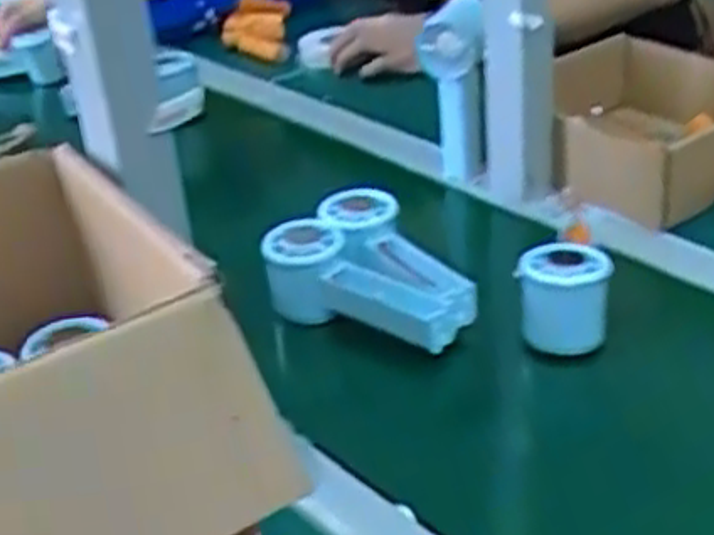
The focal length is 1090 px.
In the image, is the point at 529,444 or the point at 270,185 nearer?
the point at 529,444

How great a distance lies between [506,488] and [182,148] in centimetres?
53.6

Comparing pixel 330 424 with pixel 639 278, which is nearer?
pixel 639 278

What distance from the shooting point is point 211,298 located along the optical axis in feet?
1.70

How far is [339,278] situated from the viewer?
0.80 metres

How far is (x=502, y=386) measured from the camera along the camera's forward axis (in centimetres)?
96.0

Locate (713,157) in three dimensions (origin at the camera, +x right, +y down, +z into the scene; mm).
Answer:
(284, -88, 866)

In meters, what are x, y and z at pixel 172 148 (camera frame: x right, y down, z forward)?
(-0.213, -0.137, 1.262)

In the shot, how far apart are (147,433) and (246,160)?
86.2cm

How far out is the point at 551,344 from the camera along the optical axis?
740 mm

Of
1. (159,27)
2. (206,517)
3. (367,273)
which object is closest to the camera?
(206,517)

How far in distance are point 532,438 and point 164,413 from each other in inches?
26.21

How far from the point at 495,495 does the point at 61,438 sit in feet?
2.42

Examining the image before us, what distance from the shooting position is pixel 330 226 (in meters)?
0.82

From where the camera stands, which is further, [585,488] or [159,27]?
[159,27]

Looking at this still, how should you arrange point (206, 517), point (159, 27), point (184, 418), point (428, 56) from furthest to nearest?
point (159, 27) → point (428, 56) → point (206, 517) → point (184, 418)

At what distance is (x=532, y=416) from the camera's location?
1.01m

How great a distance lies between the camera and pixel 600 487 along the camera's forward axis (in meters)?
1.09

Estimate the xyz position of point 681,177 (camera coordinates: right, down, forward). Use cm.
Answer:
(25.7, -7.1, 86.1)

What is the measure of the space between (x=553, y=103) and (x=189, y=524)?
0.57 m

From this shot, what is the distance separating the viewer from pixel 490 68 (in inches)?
36.26

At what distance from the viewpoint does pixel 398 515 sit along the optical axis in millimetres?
636
